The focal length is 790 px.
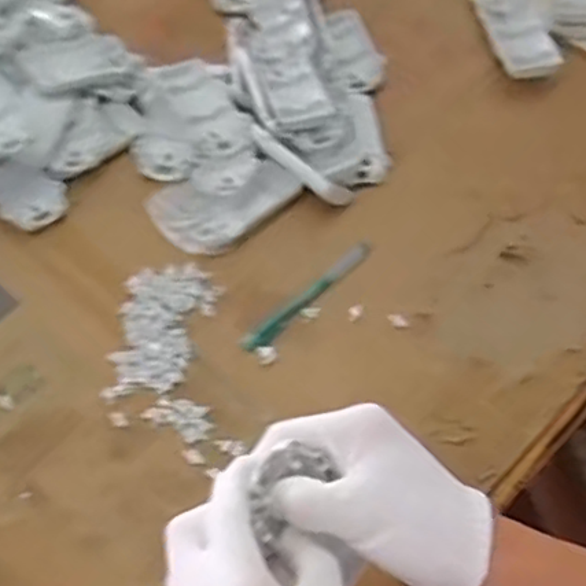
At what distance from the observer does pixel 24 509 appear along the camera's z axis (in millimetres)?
497

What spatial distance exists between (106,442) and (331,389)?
15.9 cm

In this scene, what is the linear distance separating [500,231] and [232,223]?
20.7 centimetres

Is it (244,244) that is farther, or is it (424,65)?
(424,65)

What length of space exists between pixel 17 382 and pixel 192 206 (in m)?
0.193

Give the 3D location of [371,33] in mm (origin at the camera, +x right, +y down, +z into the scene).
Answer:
(65, -219, 726)

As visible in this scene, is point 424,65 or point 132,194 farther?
point 424,65

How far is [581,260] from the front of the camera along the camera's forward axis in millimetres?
617

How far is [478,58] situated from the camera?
720 mm

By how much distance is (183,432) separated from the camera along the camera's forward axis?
527mm

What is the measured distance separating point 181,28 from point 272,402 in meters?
0.418

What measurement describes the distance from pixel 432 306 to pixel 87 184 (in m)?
0.292

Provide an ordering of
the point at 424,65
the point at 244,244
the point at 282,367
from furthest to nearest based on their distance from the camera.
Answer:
the point at 424,65
the point at 244,244
the point at 282,367

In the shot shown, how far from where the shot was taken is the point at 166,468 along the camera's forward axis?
51.5 centimetres

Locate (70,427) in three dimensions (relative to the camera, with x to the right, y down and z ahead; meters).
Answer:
(-0.154, 0.093, 0.531)

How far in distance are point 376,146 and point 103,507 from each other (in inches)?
14.03

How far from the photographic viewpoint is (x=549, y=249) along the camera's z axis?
62.3 centimetres

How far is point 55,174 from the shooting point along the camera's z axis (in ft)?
2.071

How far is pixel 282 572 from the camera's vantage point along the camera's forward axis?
367 mm

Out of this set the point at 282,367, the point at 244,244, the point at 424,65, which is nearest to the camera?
the point at 282,367

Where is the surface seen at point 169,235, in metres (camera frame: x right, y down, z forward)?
(-0.097, -0.043, 0.622)

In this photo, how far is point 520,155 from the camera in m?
0.660

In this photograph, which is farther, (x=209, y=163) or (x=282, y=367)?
(x=209, y=163)
